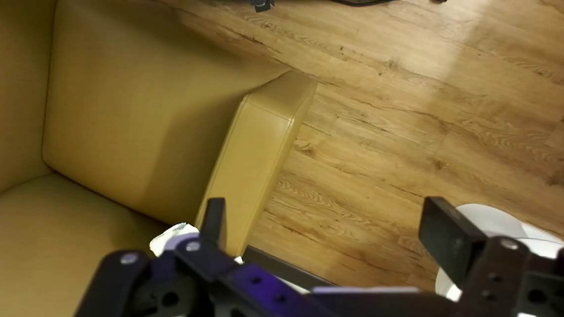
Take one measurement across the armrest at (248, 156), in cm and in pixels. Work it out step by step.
Actual size ≈ 11.1 cm
Endpoints: (223, 145), (279, 170)
Size in the image = √((279 - 223)² + (170 - 145)²) = 61 px
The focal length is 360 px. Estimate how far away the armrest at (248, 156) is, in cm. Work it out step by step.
Distance = focal length × actual size / size in the image = 360 × 11.1 / 61 = 65.5 cm
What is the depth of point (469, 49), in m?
1.116
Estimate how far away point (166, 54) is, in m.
0.852
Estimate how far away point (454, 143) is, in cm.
122.0
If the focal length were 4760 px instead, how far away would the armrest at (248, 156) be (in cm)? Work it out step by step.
Distance = focal length × actual size / size in the image = 4760 × 11.1 / 61 = 866.2 cm
